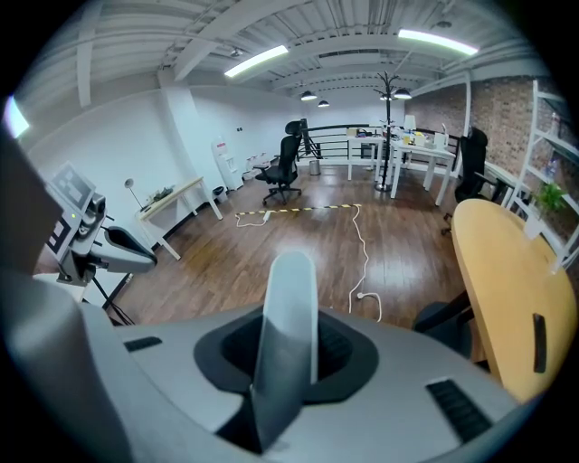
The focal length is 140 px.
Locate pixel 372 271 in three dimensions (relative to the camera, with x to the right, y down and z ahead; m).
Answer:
(0.660, 0.335, 0.970)

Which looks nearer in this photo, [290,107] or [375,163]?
[375,163]

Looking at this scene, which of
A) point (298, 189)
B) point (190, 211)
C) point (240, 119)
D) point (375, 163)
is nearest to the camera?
point (298, 189)

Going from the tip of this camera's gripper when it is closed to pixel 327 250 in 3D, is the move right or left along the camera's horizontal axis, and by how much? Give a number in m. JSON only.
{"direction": "right", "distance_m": 0.349}

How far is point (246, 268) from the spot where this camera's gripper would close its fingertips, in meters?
1.256

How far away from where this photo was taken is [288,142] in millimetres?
1418

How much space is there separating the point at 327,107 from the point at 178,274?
22.820 feet

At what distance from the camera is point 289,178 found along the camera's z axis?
71.30 inches

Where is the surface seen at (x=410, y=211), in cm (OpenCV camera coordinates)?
(150.7, -23.7, 137.3)

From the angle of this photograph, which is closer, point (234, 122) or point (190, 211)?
point (190, 211)

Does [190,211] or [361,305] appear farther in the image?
[190,211]

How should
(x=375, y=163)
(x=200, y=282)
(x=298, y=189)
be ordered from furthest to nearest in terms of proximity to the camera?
(x=375, y=163), (x=298, y=189), (x=200, y=282)

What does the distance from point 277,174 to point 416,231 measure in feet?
5.912

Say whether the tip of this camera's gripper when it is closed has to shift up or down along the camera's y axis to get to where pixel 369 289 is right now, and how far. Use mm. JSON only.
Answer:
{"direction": "down", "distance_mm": 388}

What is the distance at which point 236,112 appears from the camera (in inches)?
106.89

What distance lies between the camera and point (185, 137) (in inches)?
69.35

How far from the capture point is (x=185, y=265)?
1424 mm

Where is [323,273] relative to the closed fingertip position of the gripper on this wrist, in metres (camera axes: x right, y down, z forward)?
(0.279, 0.301, 0.955)

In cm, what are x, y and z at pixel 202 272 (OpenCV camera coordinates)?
(-94.9, 46.2, 129.1)

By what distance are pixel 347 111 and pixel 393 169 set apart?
3.946 metres

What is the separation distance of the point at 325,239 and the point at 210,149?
109.65 inches

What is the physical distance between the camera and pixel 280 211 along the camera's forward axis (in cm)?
187.3

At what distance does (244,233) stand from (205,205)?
1.702 metres

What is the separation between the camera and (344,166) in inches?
111.28

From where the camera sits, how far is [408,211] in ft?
4.533

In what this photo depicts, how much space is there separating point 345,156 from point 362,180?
1168 millimetres

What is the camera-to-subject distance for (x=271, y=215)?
1841 millimetres
